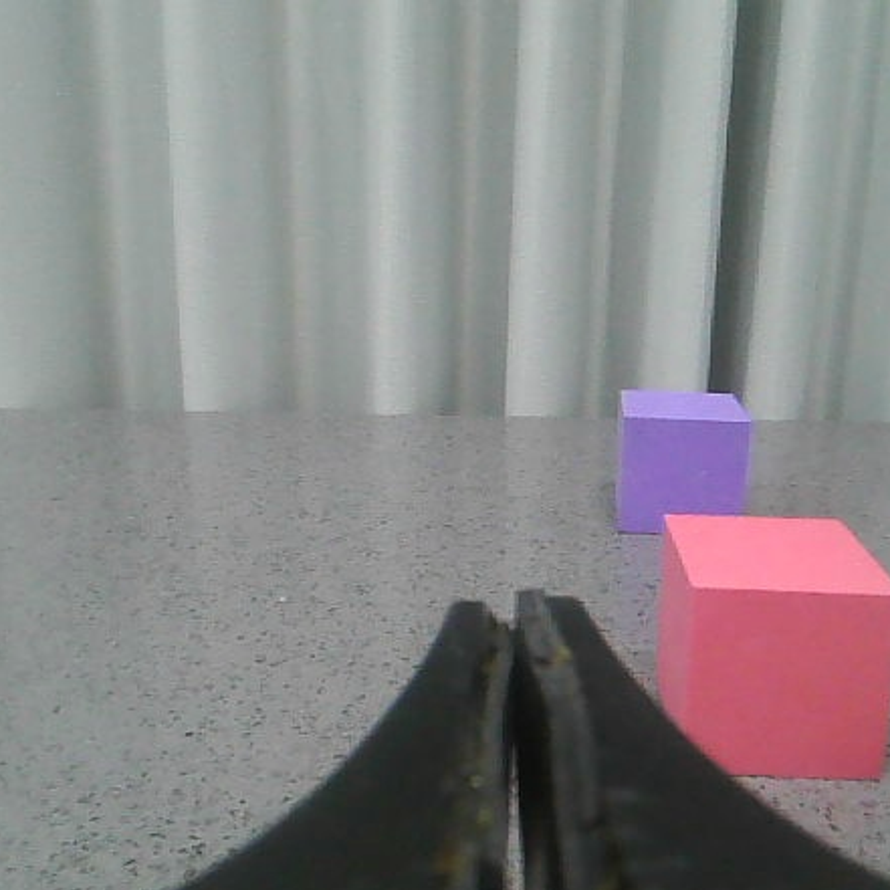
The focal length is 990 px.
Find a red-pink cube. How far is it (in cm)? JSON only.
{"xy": [780, 610], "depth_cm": 28.4}
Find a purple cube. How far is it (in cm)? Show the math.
Pixel: (685, 442)
Endpoints: (621, 460), (748, 464)
Apparent span = √((748 − 621)² + (464 − 460)²) = 127 px
Real span ≈ 6.1 cm
Distance from the camera = focal length × real span / apparent span = 990 × 6.1 / 127 = 47.6 cm
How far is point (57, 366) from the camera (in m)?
0.72
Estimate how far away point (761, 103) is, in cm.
68.5
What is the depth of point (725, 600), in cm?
28.5
